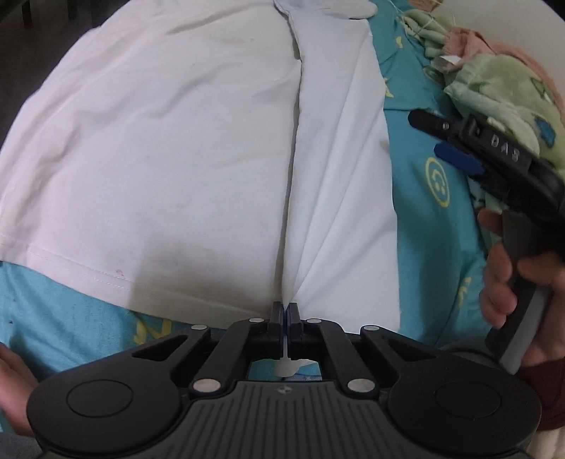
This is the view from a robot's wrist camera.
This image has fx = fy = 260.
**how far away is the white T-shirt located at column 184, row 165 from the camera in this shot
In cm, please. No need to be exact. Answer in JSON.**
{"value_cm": 17}

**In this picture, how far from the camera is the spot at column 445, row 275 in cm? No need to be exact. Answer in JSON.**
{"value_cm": 27}

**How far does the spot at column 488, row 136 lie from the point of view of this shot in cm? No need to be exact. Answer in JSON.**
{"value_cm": 13}

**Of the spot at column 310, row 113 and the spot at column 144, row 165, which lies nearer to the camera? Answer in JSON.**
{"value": "spot at column 144, row 165"}

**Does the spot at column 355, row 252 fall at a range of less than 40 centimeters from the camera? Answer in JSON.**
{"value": true}

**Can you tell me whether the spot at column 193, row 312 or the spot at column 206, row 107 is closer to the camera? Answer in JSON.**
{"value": "spot at column 193, row 312"}

